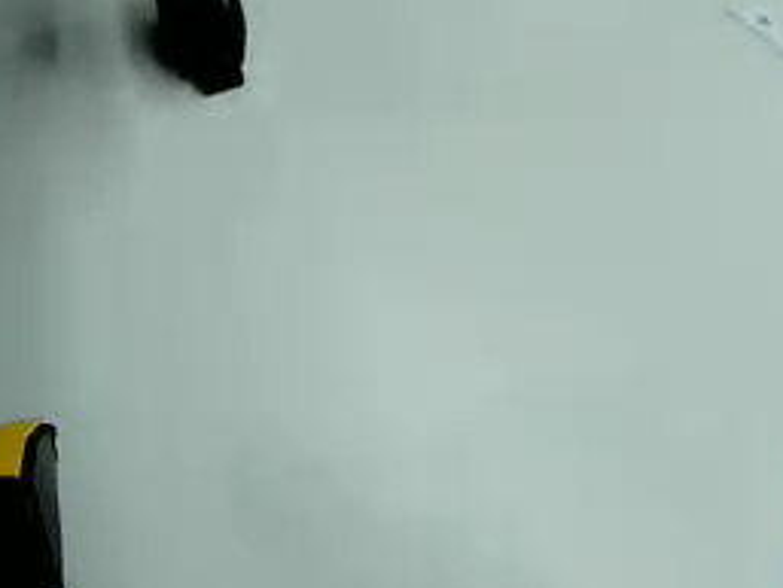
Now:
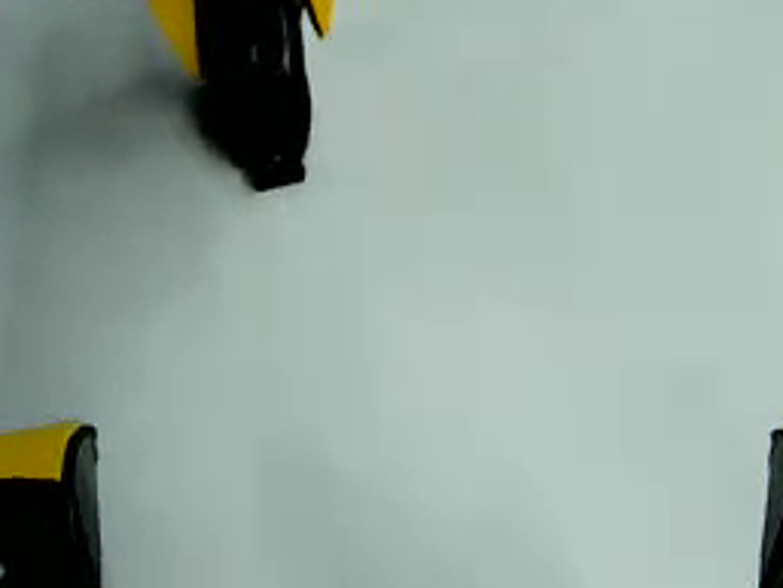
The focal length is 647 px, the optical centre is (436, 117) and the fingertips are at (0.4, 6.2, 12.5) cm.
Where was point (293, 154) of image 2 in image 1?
[233, 62]
